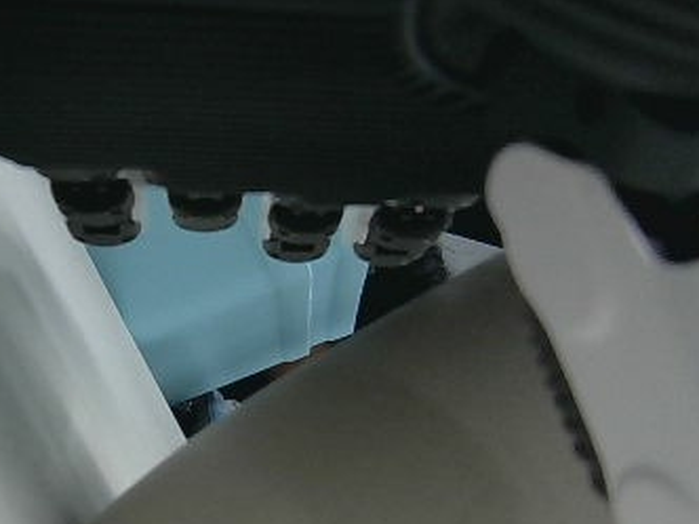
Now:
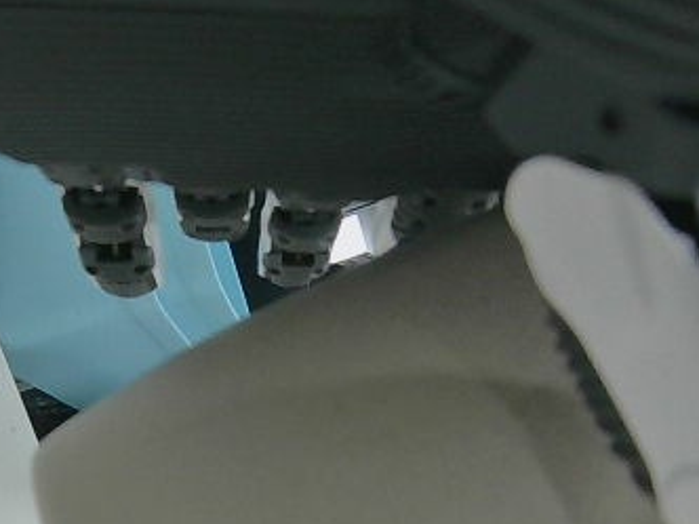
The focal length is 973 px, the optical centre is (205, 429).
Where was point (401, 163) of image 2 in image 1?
on the gripper
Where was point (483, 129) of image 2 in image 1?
on the gripper
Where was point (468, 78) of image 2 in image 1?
on the gripper
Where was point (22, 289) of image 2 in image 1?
[150, 275]
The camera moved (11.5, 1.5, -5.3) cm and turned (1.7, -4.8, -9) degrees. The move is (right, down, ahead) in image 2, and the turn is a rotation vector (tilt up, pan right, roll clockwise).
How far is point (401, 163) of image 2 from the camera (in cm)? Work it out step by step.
Same point in image 1: it moves with the camera, so can't triangulate
Estimated depth ≈ 8.9 cm
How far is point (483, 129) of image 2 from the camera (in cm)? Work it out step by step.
Same point in image 1: it moves with the camera, so can't triangulate
Estimated depth ≈ 8.3 cm
